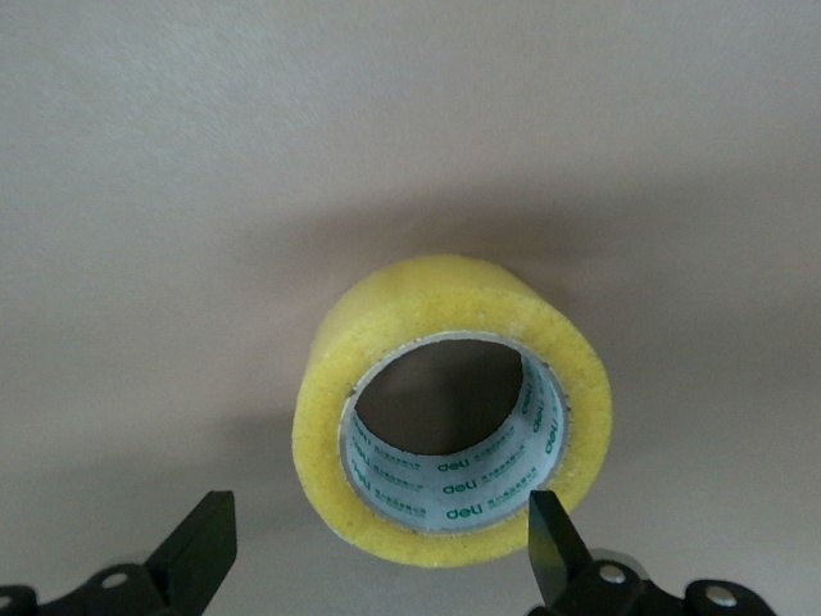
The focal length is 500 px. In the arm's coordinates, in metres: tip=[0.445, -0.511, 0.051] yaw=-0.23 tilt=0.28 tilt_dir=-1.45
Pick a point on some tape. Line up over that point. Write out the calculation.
Tape: pixel (449, 510)
Spot straight below the gripper: (378, 423)
Offset right in the picture: about 0.024 m
Offset up in the picture: about -0.017 m
Picture right, in the arm's axes = (cos(yaw), sin(yaw)) = (cos(-0.23), sin(-0.23)) = (0.974, -0.228)
Picture up, in the arm's axes = (-sin(yaw), cos(yaw)) = (0.228, 0.974)
Move = offset right * picture right + offset up * picture up = 0.024 * (0.974, -0.228) + (-0.017) * (0.228, 0.974) = (0.019, -0.022) m
New position = tip + move = (0.445, -0.511) + (0.019, -0.022) = (0.464, -0.533) m
Length of the move = sqrt(0.019^2 + (-0.022)^2) = 0.029 m
Lined up to begin with (within 0.02 m)? 0.029 >= 0.02, so no
